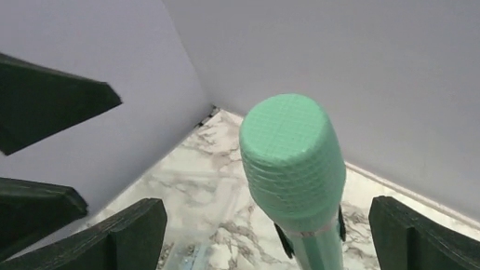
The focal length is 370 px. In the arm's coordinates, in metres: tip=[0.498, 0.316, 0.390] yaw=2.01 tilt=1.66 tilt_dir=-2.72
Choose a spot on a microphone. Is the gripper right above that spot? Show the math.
Microphone: at (292, 158)
Going straight down, the gripper lands at: (266, 206)
Error right in the picture ≈ 0.016 m
Error up in the picture ≈ 0.000 m
Picture right, in the arm's axes = (cos(yaw), sin(yaw)) = (cos(2.01), sin(2.01)) = (-0.425, 0.905)
Picture up, in the arm's axes = (-sin(yaw), cos(yaw)) = (-0.905, -0.425)
Move = error right · picture right + error up · picture up = 0.016 · (-0.425, 0.905) + 0.000 · (-0.905, -0.425) = (-0.007, 0.014) m
Target = tip + move = (0.498, 0.316) + (-0.007, 0.014) = (0.491, 0.330) m
Length of the move = √((-0.007)² + 0.014²) = 0.016 m
Lined up (within 0.02 m)? 0.016 < 0.02, so yes
